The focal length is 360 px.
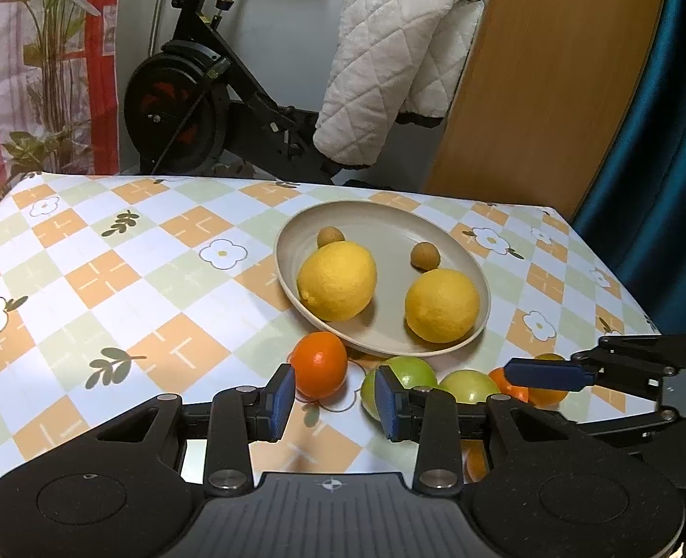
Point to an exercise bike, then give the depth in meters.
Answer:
(187, 93), 0.951 meters

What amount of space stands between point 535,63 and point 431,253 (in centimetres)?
44.8

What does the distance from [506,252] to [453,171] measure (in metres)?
0.285

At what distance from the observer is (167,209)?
13.56 inches

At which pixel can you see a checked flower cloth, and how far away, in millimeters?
(101,276), 259 millimeters

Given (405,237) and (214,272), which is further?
(405,237)

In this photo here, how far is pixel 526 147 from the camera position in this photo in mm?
570

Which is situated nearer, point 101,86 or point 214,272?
point 214,272

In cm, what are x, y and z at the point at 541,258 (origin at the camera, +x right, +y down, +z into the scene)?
(27.1, -2.9, 43.7)

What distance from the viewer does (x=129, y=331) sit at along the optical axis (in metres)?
0.230

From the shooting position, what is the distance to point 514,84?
507 millimetres

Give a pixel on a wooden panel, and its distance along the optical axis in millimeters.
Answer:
(542, 84), 488 millimeters

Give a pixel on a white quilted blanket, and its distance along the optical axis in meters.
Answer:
[389,60], 0.637 meters

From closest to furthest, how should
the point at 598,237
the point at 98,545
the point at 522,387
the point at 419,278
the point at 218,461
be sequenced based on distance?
the point at 98,545, the point at 218,461, the point at 522,387, the point at 419,278, the point at 598,237

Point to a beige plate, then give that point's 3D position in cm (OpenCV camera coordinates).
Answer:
(437, 233), at (10.0, -4.9, 37.1)

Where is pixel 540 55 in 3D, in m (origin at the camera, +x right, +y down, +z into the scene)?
(0.341, -0.384, 0.457)

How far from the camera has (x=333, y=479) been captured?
0.195 feet

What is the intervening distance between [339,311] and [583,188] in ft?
2.013

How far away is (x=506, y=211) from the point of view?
0.522m

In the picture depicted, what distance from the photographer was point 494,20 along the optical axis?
0.447 metres

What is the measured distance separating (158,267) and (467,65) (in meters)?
0.589

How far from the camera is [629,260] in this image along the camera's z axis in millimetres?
513
